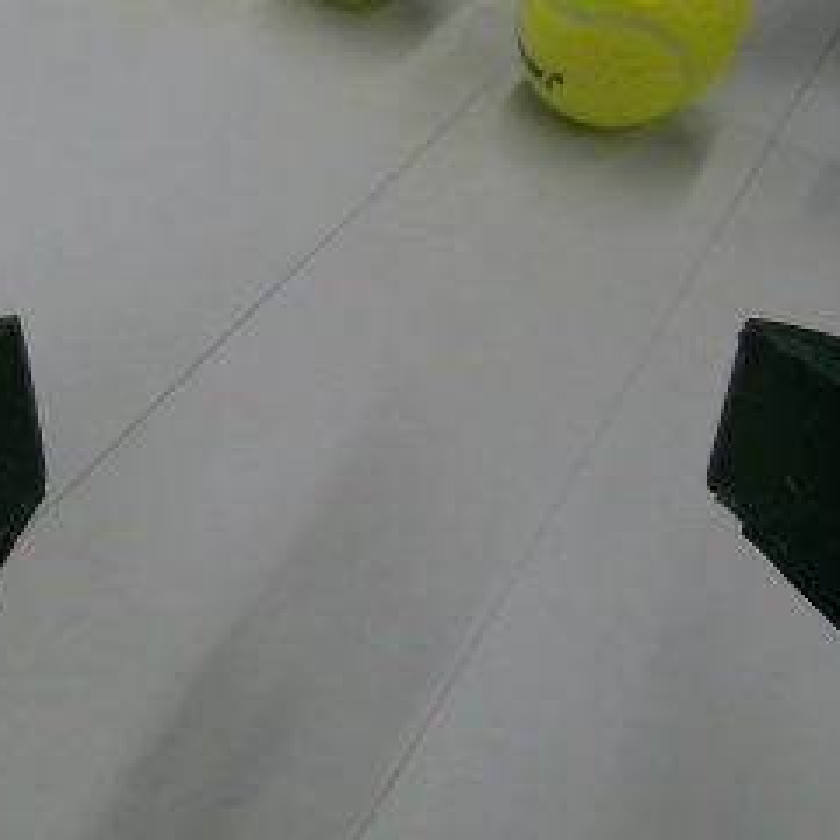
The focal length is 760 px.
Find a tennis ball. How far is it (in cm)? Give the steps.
Position in the image: (624, 57)
Edge pixels: (526, 64), (722, 64)
Size in the image = 722 - 526 = 196 px
Real size ≈ 5.6 cm
Depth = focal length · real size / size in the image = 760 · 5.6 / 196 = 21.7 cm
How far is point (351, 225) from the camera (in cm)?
22.1
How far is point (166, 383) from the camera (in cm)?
18.5
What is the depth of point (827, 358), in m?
0.079
